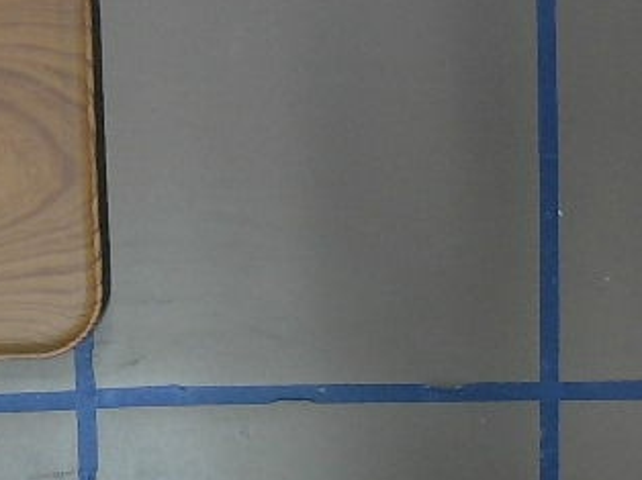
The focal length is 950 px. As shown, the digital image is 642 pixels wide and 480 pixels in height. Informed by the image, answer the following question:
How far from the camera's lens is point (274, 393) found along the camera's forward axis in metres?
0.491

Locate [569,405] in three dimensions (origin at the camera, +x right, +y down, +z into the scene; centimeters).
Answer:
(13.0, 8.7, 50.1)

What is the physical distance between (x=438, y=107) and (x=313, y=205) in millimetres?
82

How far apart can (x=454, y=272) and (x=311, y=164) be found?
9.4 cm

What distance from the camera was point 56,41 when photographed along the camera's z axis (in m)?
0.490

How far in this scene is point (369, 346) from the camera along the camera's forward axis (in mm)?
496

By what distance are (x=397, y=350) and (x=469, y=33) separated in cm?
16.9

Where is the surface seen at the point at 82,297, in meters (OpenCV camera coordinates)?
(-0.123, 0.029, 0.483)

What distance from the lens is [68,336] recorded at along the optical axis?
481 mm

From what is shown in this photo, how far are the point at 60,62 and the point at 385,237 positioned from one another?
0.626 ft

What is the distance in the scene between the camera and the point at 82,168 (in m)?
0.488

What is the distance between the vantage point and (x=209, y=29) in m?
0.500

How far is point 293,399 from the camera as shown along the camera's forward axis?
49.1cm

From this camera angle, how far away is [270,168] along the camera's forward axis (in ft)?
1.633

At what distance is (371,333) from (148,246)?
125 mm

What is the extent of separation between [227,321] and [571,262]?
18.2 cm

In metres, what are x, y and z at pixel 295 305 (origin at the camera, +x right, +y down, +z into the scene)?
(-0.013, 0.034, 0.494)

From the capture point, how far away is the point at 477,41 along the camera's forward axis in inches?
20.06
